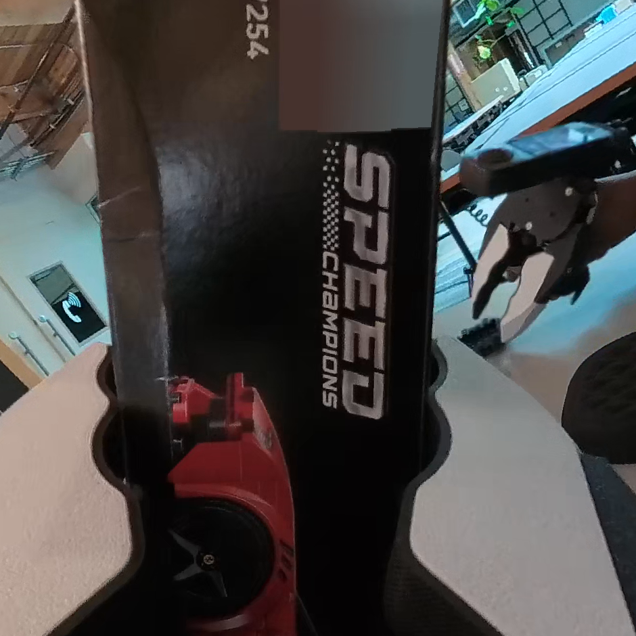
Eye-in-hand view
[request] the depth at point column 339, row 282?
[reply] 90 mm.
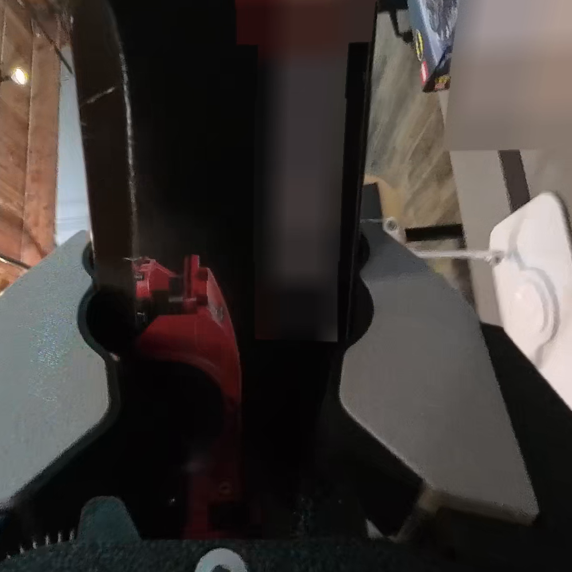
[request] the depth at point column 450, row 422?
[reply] 76 mm.
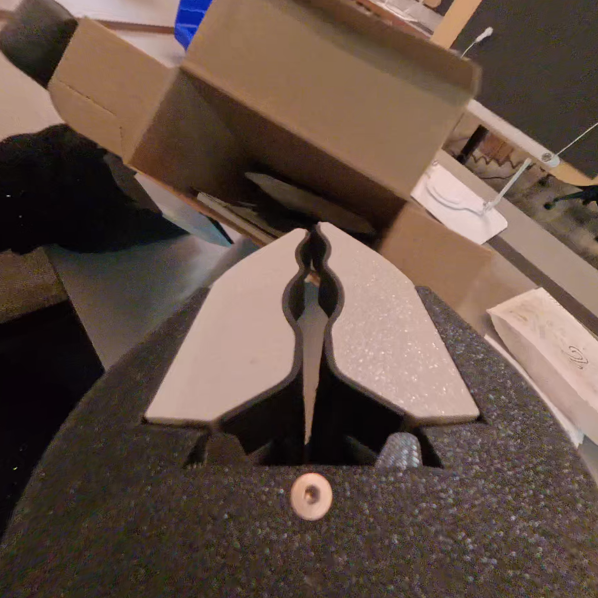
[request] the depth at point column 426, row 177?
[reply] 625 mm.
